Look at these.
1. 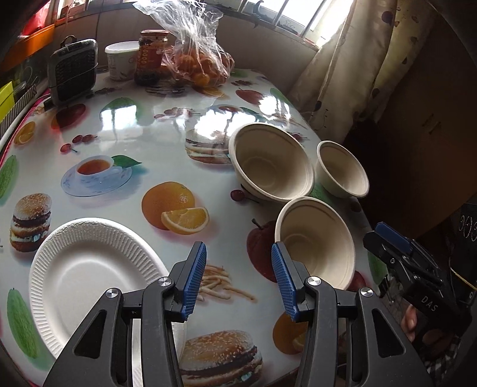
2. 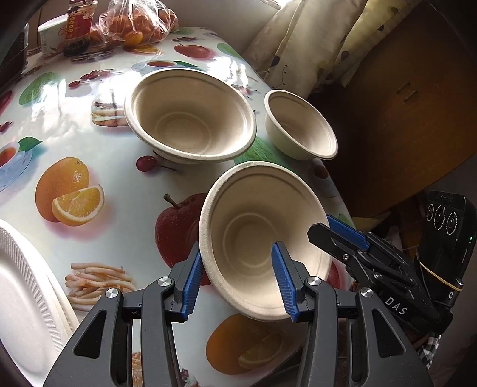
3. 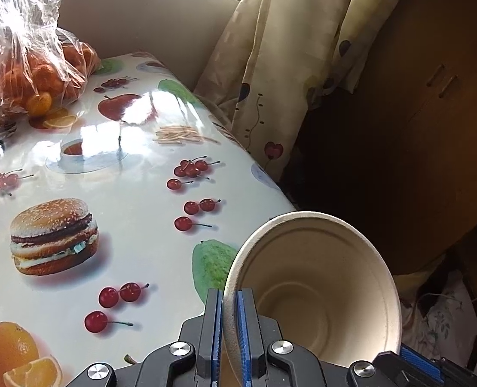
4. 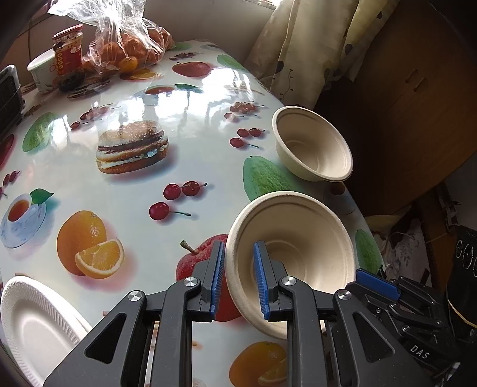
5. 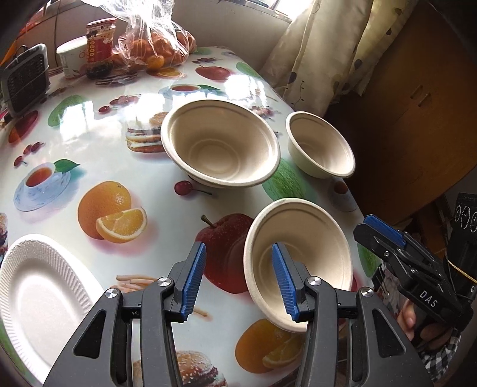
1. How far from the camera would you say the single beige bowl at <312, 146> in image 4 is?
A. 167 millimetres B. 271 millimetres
B
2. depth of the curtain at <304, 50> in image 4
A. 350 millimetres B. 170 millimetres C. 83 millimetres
A
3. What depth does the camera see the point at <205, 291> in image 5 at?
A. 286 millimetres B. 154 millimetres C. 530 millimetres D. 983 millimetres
B
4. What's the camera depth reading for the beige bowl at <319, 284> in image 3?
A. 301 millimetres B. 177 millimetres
B
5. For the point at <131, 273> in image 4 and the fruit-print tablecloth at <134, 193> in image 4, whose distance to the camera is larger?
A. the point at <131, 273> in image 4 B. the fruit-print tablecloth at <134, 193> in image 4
B
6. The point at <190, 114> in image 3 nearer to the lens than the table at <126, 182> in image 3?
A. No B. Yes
A
